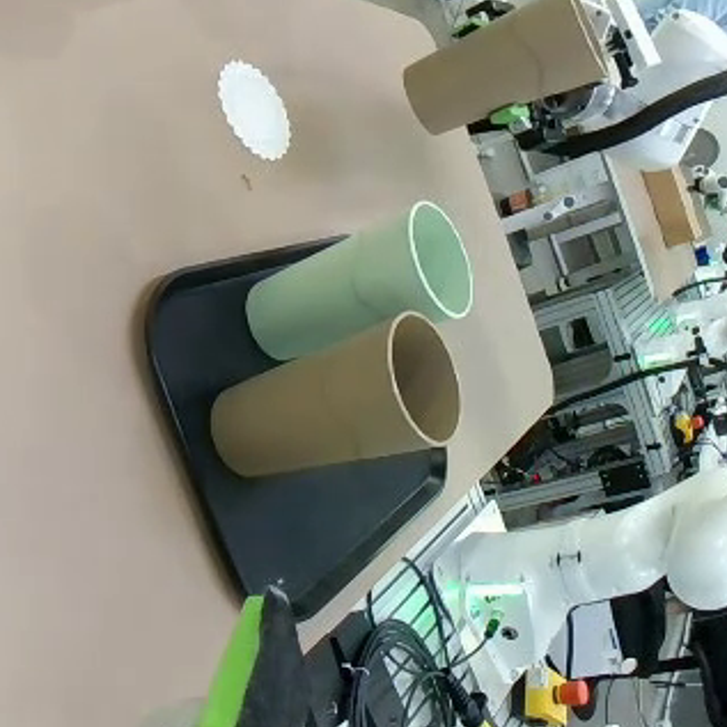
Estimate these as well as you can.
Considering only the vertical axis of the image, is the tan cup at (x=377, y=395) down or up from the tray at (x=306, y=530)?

Up

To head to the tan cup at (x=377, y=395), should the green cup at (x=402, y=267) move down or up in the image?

Down

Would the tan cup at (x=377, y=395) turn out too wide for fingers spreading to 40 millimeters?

Yep

